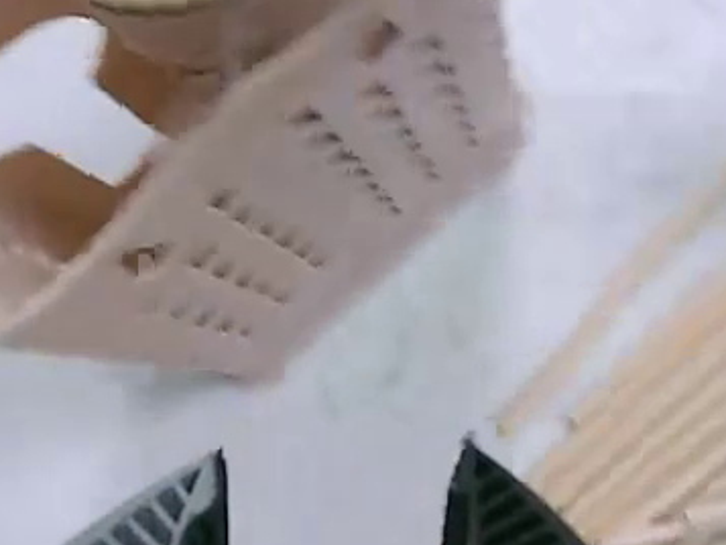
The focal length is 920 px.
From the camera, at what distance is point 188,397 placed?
0.340m

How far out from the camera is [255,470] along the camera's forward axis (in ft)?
1.074

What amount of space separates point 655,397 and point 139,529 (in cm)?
22.1

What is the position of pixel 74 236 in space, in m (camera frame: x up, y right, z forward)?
(0.012, -0.096, 0.301)

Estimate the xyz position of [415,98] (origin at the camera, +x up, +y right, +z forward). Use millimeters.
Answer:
(44, 13, 238)

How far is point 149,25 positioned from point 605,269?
18.4cm

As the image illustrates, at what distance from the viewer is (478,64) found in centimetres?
25.0

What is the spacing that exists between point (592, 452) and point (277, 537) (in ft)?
0.367

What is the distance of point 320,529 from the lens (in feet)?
1.041

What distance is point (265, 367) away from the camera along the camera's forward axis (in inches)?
12.50

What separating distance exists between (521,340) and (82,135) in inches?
7.78

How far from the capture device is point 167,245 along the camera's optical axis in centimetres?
20.6

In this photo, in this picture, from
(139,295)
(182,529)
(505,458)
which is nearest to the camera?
(182,529)

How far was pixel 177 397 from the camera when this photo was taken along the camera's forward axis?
34.1cm

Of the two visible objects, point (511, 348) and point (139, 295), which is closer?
point (139, 295)

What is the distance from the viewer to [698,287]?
298 mm

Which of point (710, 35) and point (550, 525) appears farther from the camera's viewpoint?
point (710, 35)

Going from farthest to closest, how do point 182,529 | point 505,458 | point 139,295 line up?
point 505,458, point 139,295, point 182,529

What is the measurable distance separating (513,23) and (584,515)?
0.169m

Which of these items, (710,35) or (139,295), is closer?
(139,295)

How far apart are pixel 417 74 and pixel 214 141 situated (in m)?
0.064

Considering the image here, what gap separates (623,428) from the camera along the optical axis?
0.296 m

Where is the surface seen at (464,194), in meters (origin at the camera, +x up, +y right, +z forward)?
(0.027, 0.034, 0.320)
